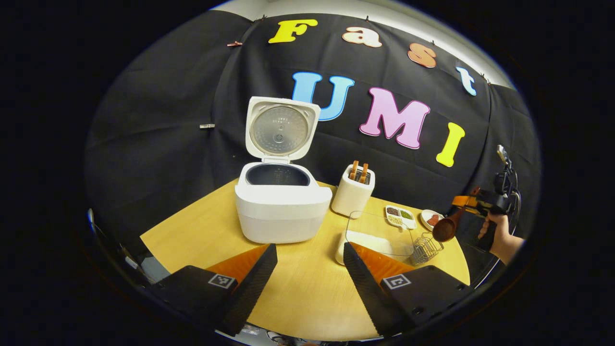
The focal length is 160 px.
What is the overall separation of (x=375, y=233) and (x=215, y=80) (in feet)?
4.12

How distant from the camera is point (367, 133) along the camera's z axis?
28.02 inches

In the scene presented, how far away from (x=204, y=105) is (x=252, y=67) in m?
0.39

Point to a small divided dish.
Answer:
[399,215]

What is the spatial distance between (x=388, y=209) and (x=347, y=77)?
77.1cm

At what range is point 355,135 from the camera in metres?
0.73

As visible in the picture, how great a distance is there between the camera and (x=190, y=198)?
80.0cm

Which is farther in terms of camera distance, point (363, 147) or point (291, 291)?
point (363, 147)

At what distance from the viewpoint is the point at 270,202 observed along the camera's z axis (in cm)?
30.4

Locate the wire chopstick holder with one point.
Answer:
[425,248]

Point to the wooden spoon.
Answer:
[444,228]

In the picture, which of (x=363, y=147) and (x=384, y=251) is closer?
(x=384, y=251)

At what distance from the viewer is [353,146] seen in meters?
0.76

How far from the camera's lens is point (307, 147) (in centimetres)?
56.5

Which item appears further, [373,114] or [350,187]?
[373,114]

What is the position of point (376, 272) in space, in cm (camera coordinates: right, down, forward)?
(5.1, 8.1, 8.5)

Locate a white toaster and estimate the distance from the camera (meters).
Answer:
[353,192], 0.518 meters

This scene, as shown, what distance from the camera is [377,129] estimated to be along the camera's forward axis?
69.0 cm

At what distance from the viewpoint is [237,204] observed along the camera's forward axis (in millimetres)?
317

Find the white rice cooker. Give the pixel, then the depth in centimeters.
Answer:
(284, 206), 31.1 centimeters

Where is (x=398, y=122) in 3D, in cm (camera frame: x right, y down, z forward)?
(46.1, -31.3, 64.2)

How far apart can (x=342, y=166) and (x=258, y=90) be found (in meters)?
0.69
